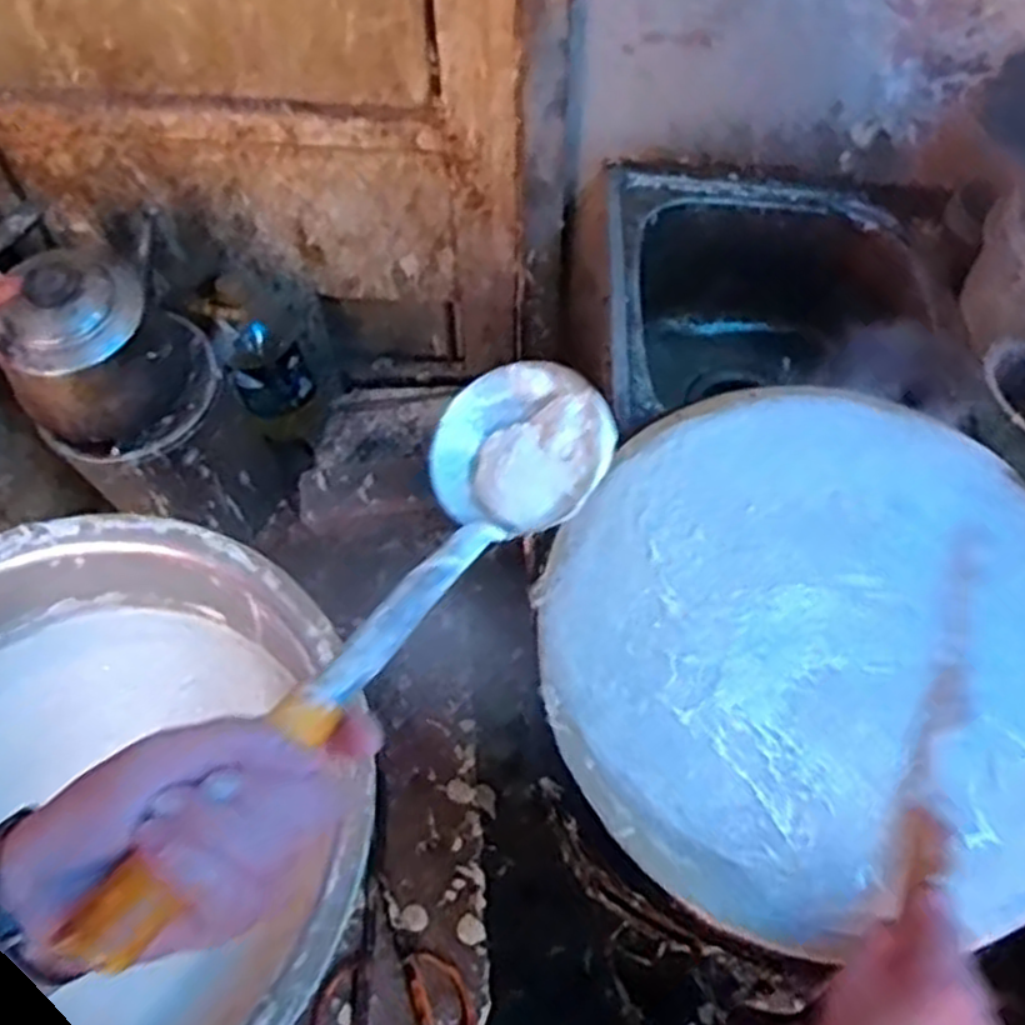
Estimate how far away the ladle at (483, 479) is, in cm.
39.9
